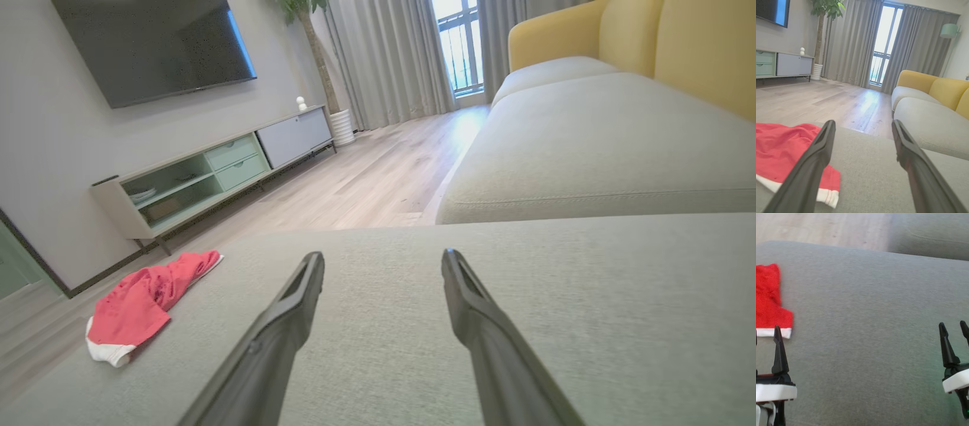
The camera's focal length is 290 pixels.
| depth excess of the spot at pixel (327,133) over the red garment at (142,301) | 2558 mm |
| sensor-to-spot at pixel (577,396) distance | 158 mm |
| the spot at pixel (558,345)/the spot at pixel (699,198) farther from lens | the spot at pixel (699,198) |
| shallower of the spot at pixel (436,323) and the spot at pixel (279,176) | the spot at pixel (436,323) |
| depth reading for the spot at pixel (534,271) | 256 mm |
